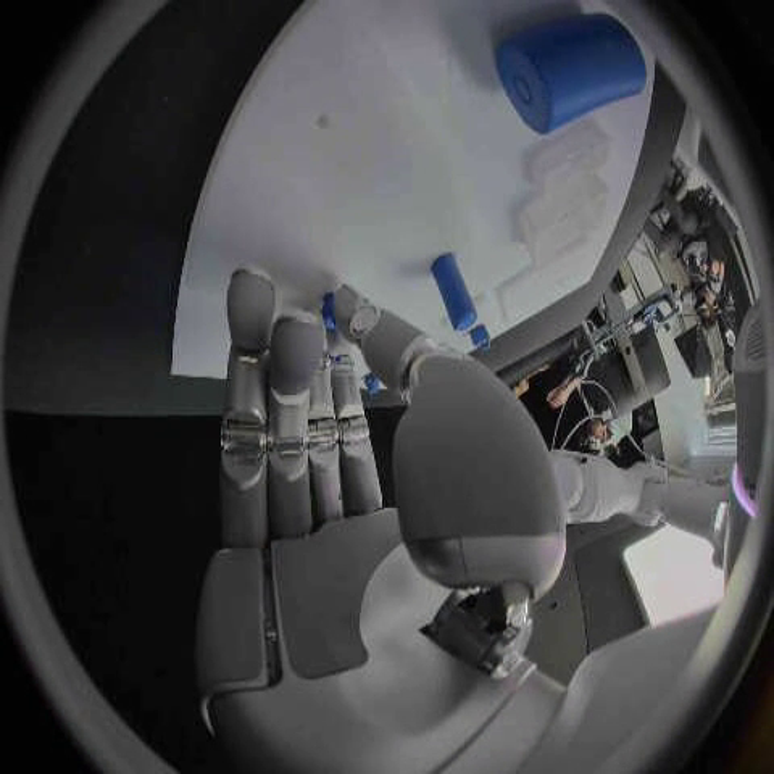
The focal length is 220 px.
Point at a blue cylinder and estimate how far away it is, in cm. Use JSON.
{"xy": [460, 310], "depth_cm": 11.6}
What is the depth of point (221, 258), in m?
0.082
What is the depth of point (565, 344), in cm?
110.6
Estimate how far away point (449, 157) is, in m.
0.077
